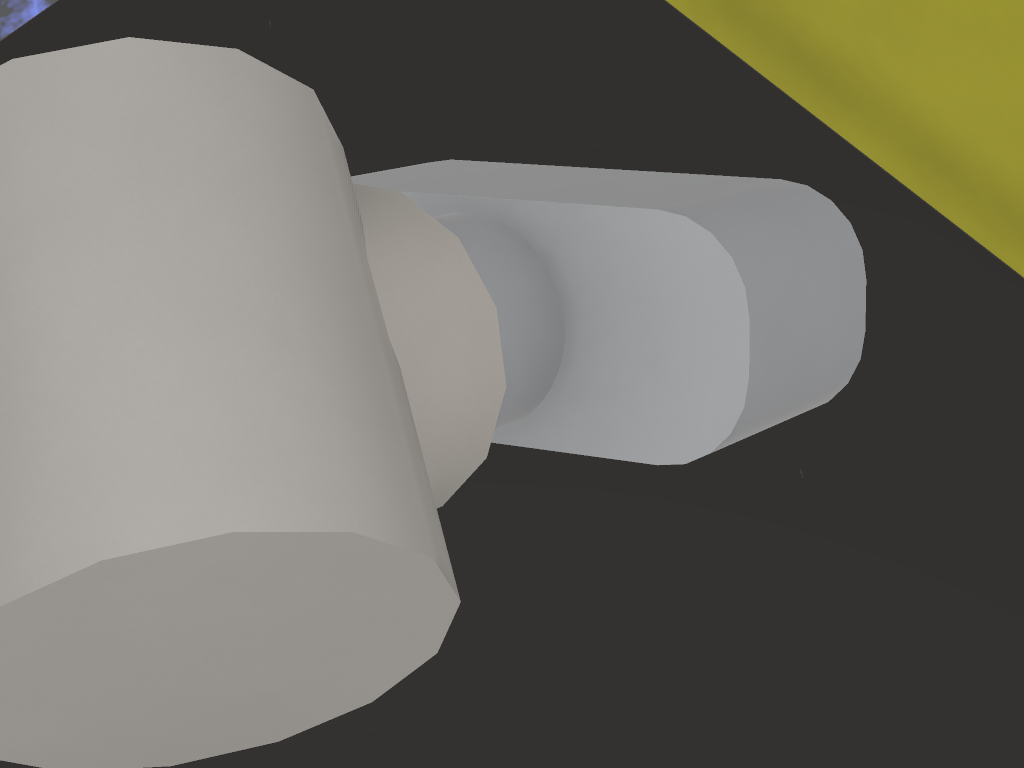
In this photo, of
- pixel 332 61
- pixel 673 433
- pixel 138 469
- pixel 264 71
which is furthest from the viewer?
pixel 332 61

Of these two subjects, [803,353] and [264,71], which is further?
[803,353]

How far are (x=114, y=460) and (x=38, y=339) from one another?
3.0cm

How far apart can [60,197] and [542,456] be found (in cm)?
66.3

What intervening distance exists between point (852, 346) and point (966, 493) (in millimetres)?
527

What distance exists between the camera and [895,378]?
1.103 m

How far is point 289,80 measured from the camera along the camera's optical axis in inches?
18.34

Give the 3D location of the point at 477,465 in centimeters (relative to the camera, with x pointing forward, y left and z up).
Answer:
(50.4, 0.7, -1.8)

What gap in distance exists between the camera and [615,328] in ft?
1.755

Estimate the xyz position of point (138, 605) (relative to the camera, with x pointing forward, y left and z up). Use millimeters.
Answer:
(408, 65, -39)

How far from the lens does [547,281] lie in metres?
0.536

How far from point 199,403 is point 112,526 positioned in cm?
2.7

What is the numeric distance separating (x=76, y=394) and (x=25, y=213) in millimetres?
41

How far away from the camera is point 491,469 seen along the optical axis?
3.525 feet

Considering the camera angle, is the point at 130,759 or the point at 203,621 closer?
the point at 203,621

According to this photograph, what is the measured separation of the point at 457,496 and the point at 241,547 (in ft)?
2.197

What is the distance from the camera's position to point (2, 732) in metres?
0.440

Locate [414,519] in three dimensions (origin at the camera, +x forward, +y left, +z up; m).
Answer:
(0.422, 0.018, -0.025)

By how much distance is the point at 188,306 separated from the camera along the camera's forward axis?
41.5 centimetres

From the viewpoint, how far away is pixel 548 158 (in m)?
1.162

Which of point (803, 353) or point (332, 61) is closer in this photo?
point (803, 353)

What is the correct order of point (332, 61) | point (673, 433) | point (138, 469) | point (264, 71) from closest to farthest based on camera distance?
point (138, 469) < point (264, 71) < point (673, 433) < point (332, 61)

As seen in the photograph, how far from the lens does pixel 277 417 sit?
410 mm
